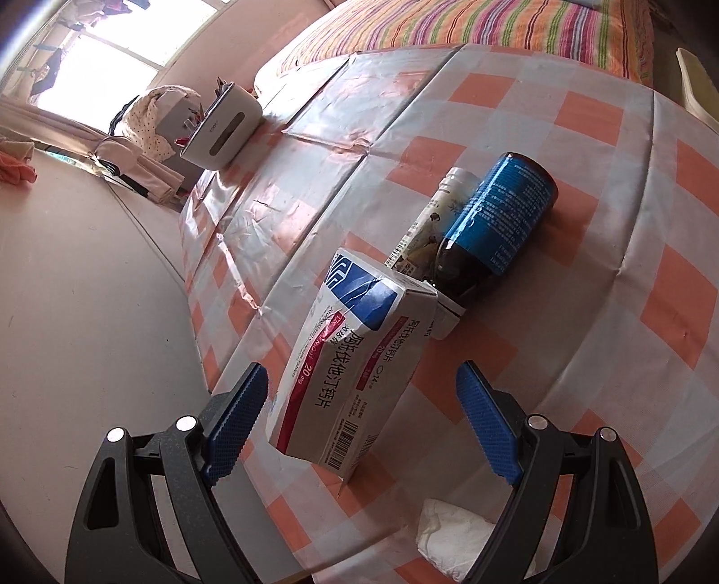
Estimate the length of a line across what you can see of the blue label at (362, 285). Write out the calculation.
Actual size ≈ 2.0 cm
Edges: (346, 306), (372, 274)
Apparent size = √((372 − 346)² + (306 − 274)²) = 41 px
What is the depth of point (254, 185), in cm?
40.1
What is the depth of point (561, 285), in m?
0.13
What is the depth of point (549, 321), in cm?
12.9
